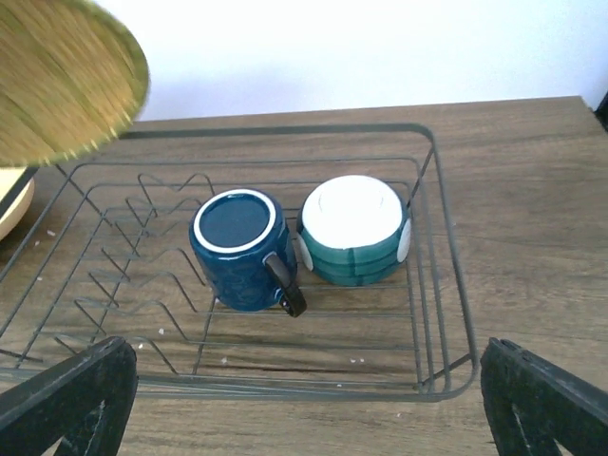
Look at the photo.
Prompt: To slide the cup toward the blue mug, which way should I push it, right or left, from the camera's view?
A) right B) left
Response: B

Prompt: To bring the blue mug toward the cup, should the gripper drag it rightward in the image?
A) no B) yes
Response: B

